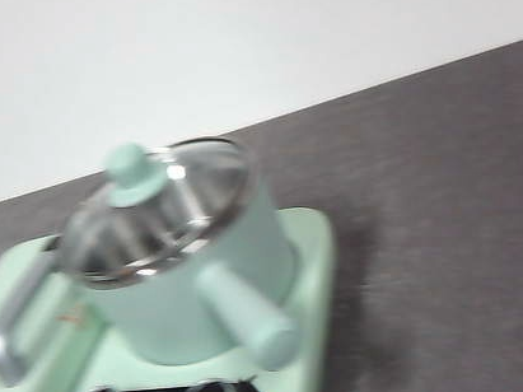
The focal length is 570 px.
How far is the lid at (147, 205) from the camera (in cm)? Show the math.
Real size ~ 14.9 cm
Endpoints: (60, 259), (240, 148)
Size in the image = sqrt((240 - 60)**2 + (259 - 148)**2) = 211 px
Distance from the camera = focal length * real size / size in the image = 570 * 14.9 / 211 = 40.3 cm
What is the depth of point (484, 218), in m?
0.47
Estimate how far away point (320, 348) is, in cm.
39.4
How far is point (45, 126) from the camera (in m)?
0.90
